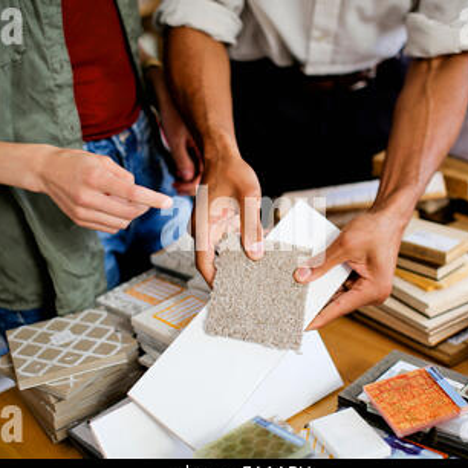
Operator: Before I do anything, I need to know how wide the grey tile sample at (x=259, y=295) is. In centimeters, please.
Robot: 9.9 centimeters
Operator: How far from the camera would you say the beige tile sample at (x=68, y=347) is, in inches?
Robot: 36.4 inches
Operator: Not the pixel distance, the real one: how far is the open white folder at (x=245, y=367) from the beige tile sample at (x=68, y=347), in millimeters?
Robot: 200 millimeters
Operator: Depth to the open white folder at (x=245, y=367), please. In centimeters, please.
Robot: 84.7 centimeters
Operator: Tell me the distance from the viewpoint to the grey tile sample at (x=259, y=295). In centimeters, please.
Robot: 88.4 centimeters
